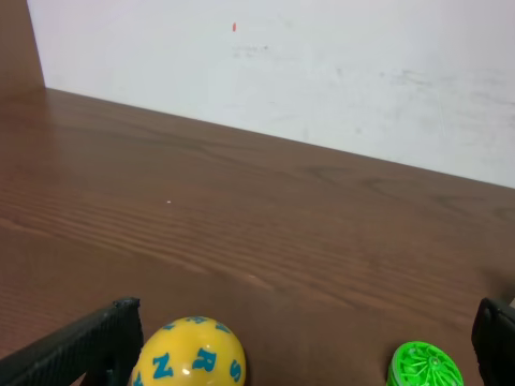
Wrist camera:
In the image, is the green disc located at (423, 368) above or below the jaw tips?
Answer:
below
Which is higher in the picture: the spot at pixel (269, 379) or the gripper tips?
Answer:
the gripper tips
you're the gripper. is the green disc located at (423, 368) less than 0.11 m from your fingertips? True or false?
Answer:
false
